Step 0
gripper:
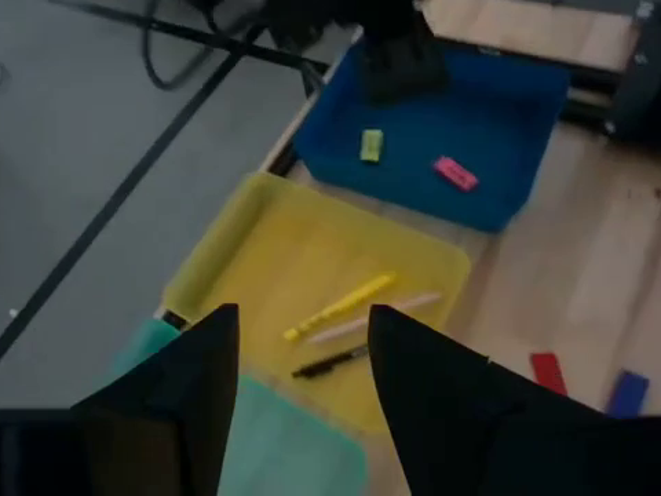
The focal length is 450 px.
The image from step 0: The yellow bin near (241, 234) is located four hundred twenty-five millimetres from the end effector's fingertips.
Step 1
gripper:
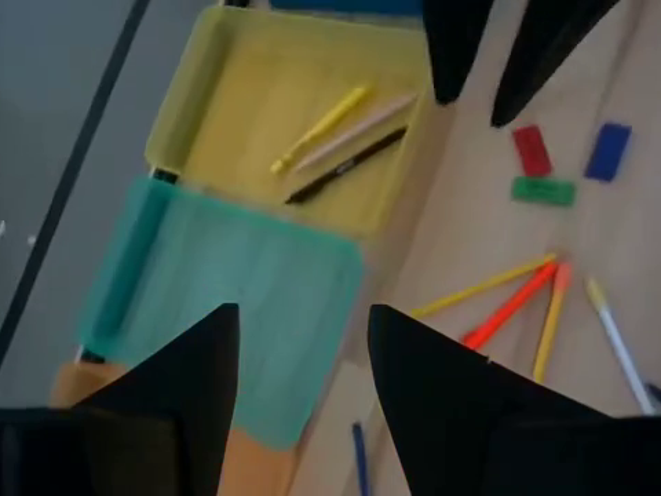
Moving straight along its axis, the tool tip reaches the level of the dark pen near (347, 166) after three hundred fifty-nine millimetres.
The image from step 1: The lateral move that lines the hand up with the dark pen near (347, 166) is sixty-six millimetres to the right.
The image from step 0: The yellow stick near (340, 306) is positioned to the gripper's right.
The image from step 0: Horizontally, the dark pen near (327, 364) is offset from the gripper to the right.
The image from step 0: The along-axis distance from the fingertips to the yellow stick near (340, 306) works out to three hundred twenty-six millimetres.
